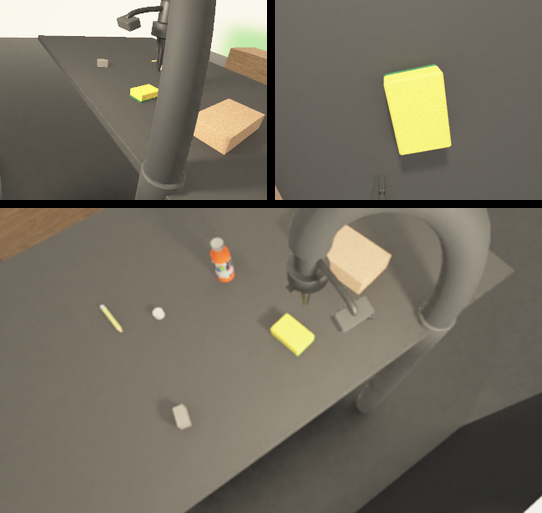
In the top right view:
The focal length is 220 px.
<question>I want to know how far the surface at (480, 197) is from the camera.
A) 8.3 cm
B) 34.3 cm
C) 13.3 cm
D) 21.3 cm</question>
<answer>B</answer>
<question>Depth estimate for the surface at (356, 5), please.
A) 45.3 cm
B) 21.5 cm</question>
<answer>B</answer>
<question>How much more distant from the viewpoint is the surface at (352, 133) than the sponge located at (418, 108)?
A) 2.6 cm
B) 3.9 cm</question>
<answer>B</answer>
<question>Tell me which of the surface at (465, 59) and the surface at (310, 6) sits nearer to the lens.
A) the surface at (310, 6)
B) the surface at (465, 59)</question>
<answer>A</answer>
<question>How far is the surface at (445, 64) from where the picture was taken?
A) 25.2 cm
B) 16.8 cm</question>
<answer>A</answer>
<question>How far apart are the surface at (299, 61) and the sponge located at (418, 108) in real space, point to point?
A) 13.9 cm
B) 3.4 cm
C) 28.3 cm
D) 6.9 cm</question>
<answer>A</answer>
